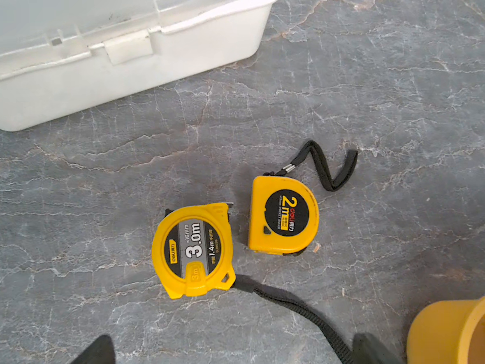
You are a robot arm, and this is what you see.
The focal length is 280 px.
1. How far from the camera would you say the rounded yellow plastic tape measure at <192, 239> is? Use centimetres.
19.7 centimetres.
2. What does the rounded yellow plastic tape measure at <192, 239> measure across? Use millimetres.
57 millimetres.
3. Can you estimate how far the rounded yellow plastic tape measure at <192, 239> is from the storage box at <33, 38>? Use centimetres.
15.3 centimetres.
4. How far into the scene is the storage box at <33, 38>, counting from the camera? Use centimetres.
16.6 centimetres.
